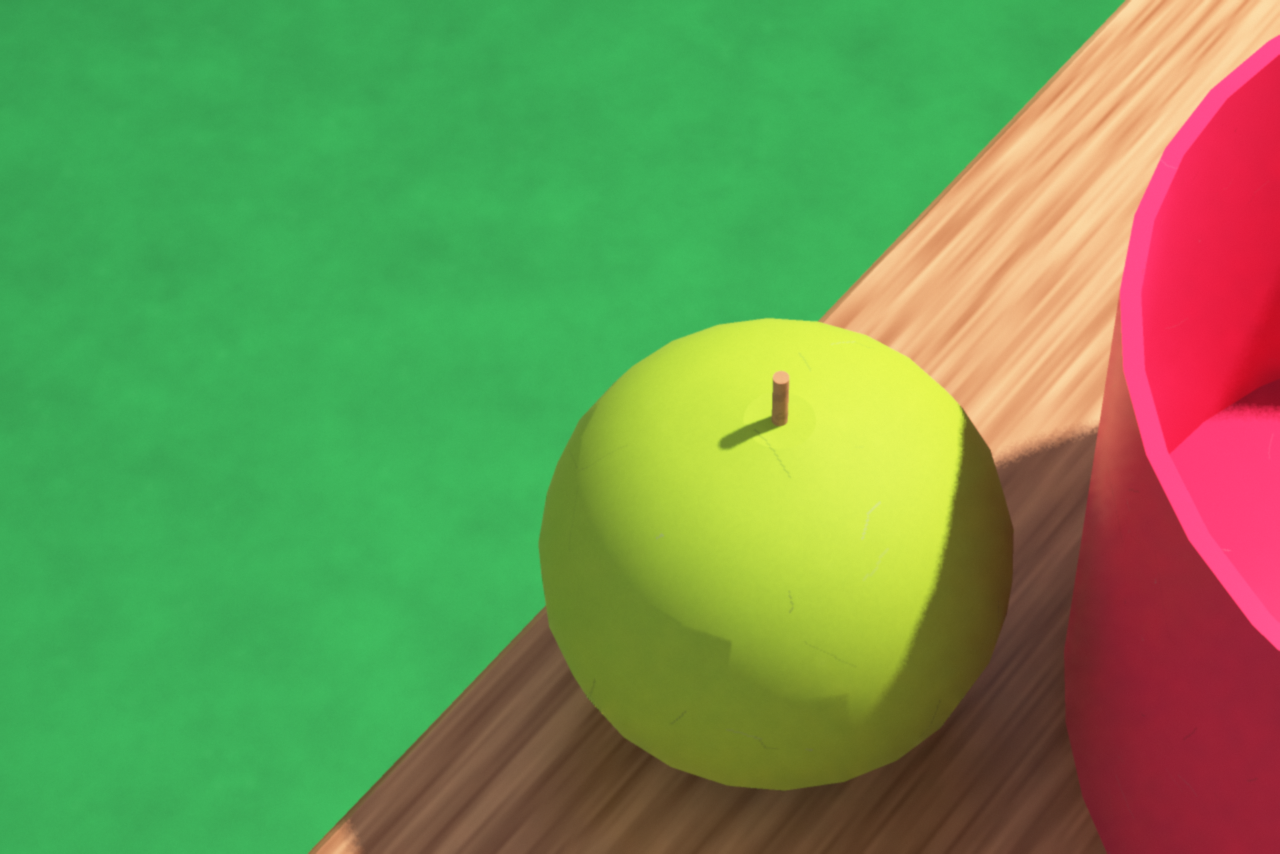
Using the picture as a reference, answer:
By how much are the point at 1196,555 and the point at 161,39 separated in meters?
1.309

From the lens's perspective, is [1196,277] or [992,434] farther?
[992,434]

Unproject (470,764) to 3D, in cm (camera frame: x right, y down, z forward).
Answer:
(-2.9, 5.7, 41.9)

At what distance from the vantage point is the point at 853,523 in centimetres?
36.6

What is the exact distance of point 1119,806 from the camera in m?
0.392

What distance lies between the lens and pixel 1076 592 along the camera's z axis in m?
0.409

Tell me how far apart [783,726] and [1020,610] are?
0.079m

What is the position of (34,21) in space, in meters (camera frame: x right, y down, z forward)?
(-0.382, -0.256, 1.568)

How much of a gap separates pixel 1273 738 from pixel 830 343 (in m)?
0.096

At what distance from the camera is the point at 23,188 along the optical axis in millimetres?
1479

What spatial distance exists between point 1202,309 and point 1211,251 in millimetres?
15

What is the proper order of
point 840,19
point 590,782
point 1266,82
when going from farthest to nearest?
point 840,19 > point 590,782 > point 1266,82

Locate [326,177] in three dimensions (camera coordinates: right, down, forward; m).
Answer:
(-0.187, -0.149, 1.478)

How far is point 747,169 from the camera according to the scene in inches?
58.04

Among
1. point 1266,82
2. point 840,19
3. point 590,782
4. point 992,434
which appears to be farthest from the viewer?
point 840,19

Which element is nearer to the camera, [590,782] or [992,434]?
[590,782]

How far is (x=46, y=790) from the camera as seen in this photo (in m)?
1.227

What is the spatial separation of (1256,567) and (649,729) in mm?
120

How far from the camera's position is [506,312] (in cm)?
141.0

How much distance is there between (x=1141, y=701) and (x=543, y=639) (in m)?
0.113

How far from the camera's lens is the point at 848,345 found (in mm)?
389

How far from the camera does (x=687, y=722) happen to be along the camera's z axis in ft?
1.233

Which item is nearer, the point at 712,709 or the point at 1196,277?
the point at 712,709
